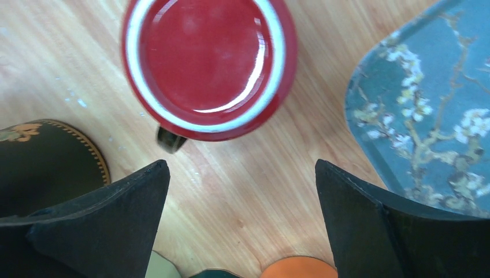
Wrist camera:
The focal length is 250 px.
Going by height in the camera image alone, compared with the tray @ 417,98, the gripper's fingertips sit lower.
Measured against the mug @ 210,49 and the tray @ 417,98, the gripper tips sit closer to the mug.
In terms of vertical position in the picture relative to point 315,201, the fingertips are further up.
